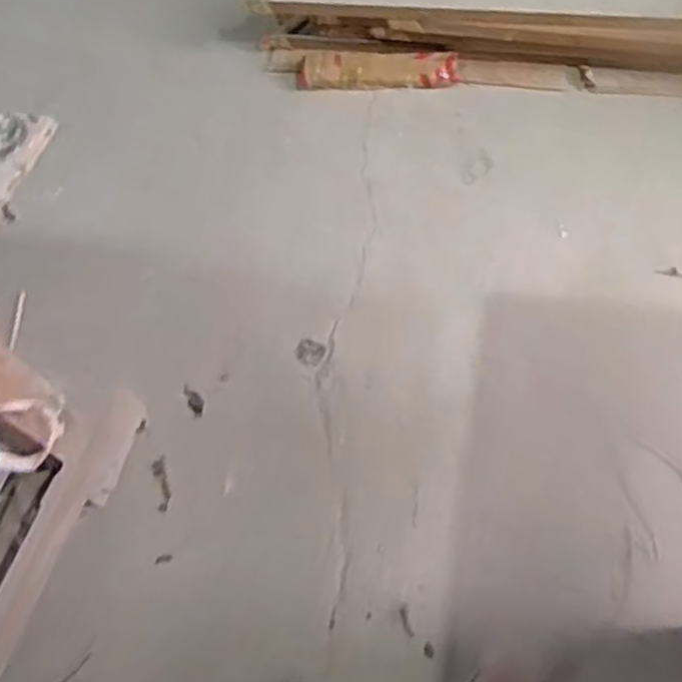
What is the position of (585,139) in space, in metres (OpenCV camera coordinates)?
(0.613, -0.505, 1.747)

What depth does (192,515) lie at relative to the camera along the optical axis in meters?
1.460

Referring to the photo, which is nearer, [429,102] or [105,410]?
[105,410]

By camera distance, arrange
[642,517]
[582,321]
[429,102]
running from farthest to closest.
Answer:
[429,102] > [582,321] > [642,517]

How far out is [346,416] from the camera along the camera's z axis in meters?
1.497

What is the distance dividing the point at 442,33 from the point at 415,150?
0.338 meters

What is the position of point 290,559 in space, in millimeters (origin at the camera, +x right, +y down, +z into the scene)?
(-70, 360, 1414)

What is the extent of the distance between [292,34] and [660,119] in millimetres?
1015

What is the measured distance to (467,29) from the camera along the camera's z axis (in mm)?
1797

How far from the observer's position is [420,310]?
1.566 metres

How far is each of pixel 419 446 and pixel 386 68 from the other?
0.980m

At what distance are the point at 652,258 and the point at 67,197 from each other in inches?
51.54

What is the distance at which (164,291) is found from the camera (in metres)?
1.640

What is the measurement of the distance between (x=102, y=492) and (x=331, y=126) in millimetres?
930

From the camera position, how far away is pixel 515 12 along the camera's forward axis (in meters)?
1.759

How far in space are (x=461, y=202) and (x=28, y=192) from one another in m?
0.943

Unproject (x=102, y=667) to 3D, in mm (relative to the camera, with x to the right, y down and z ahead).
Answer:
(-350, 489, 1382)

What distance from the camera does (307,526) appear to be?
1.434 meters

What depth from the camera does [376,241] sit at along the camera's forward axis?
166.1 centimetres

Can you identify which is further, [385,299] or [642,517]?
[385,299]

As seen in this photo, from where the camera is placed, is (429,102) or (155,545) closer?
(155,545)

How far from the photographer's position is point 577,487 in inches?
55.26

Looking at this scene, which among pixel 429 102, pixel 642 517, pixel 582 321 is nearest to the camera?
pixel 642 517
